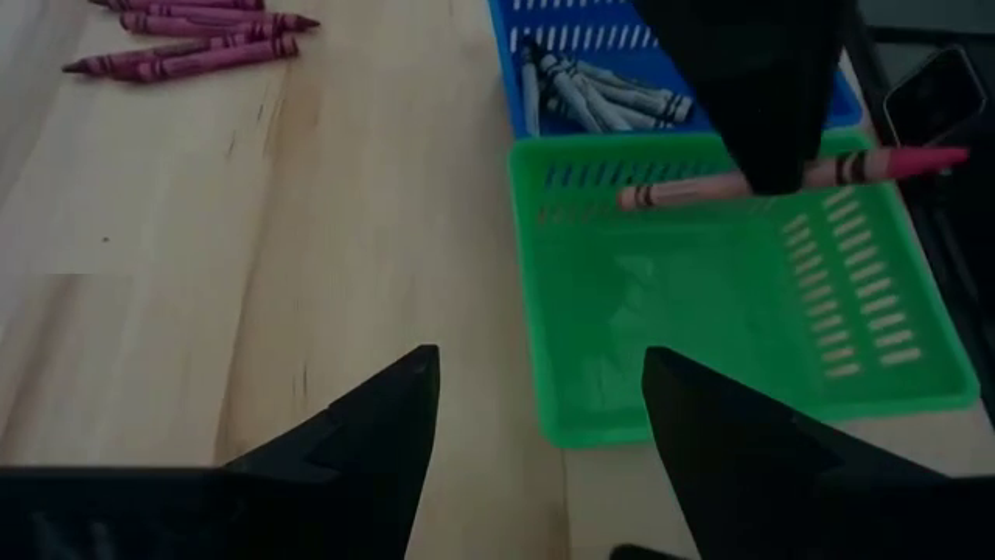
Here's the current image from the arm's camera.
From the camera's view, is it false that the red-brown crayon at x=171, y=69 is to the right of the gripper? yes
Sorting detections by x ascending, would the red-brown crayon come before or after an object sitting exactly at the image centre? before
